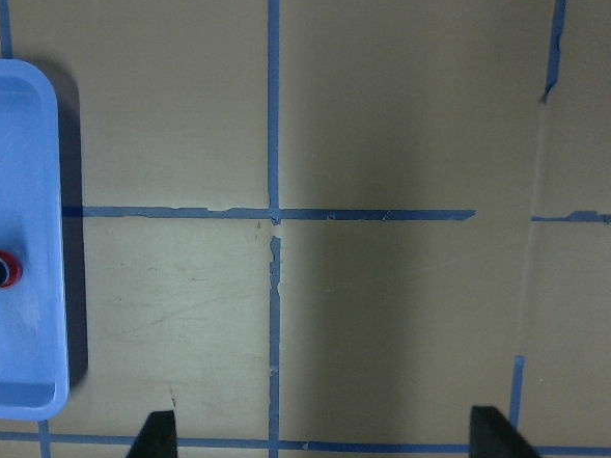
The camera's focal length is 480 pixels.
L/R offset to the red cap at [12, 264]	left 27 cm
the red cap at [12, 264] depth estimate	46 cm
